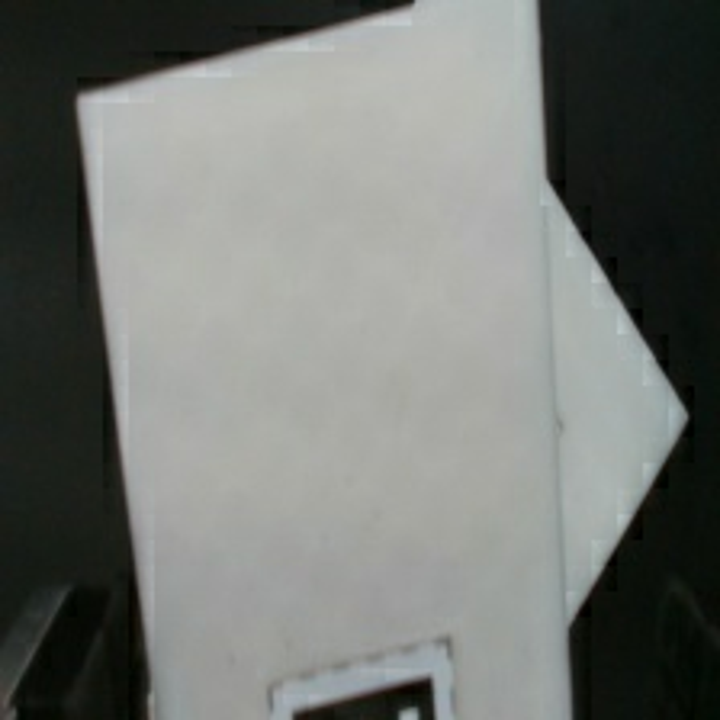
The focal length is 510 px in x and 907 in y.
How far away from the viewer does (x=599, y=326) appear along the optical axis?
3.98 inches

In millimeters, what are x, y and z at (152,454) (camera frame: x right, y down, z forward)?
(-28, 7, 67)

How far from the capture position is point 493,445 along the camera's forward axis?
68 millimetres

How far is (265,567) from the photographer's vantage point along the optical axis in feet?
0.226

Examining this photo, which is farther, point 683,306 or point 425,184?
point 683,306

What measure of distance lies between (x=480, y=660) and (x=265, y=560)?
0.100ft

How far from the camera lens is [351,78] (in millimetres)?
64

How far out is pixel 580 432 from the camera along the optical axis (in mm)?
102

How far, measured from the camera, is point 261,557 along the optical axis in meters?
0.069

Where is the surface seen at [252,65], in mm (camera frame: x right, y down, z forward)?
(-14, -20, 64)

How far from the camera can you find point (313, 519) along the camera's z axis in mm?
68

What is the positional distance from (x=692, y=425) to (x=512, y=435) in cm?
20.8

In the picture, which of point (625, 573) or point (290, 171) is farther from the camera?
point (625, 573)

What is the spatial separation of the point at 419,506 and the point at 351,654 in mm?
15

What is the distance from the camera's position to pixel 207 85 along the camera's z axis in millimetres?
64

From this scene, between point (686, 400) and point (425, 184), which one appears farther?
point (686, 400)

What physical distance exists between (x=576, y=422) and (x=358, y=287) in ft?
0.188

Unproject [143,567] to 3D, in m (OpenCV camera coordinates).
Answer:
(-0.030, 0.016, 0.069)

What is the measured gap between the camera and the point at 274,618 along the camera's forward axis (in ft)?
0.228

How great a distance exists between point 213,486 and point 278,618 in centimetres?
1.3
